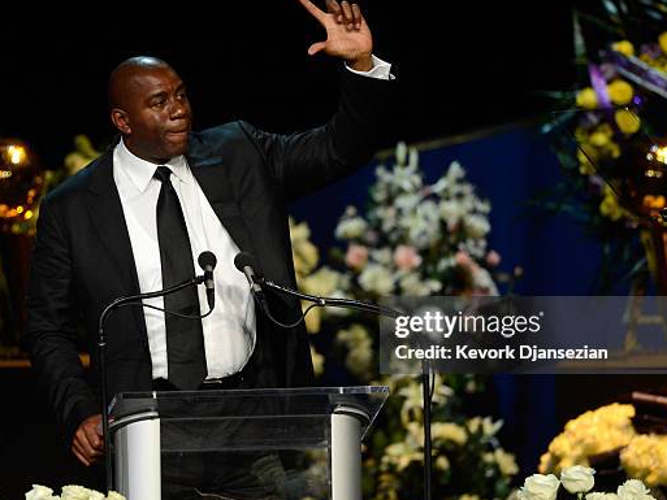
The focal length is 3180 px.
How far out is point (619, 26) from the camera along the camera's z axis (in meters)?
10.4

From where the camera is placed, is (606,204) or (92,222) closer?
(92,222)

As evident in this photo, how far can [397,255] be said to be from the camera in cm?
1010

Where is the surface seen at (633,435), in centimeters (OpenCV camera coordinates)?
(84, 52, 894)

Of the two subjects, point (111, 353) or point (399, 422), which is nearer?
point (111, 353)

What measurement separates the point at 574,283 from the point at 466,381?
0.47m

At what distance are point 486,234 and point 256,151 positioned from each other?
302 centimetres

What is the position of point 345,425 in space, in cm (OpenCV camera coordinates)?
(2, 30, 540)

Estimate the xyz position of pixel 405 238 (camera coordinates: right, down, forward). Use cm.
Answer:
(23, -4, 1016)

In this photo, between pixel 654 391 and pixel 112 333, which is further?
pixel 654 391

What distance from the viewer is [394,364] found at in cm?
985

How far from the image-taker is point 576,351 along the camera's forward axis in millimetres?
9311

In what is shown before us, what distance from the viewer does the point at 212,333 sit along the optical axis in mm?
6913

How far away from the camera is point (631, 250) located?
10.0m

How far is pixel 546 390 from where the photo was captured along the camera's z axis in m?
10.1

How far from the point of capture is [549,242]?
10.3 m

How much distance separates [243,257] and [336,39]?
3.85 ft

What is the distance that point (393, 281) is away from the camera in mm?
10072

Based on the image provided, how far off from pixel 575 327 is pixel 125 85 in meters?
2.38

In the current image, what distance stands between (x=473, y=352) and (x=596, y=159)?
1277 millimetres

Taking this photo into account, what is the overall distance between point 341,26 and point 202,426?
1926mm
